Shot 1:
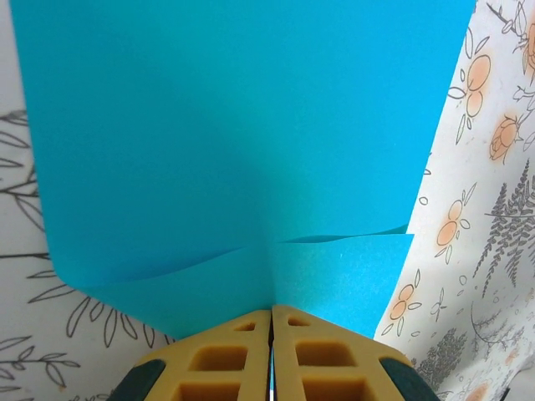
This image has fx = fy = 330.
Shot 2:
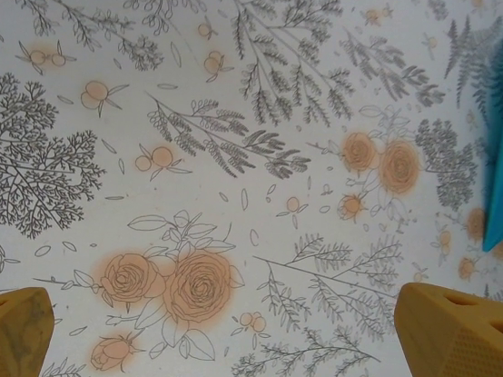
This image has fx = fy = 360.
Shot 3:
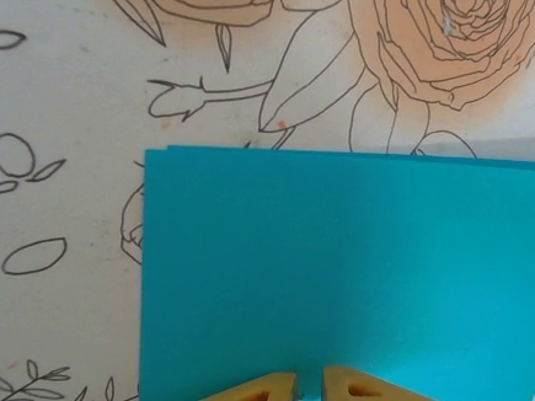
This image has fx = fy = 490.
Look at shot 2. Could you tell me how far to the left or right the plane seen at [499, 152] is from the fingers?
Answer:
right 24.2 cm
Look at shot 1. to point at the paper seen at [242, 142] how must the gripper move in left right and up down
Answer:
left 0.6 cm and up 5.3 cm
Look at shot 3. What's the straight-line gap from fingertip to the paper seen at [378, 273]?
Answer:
around 2.8 cm
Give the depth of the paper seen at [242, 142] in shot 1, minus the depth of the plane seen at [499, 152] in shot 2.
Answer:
-23.8 cm
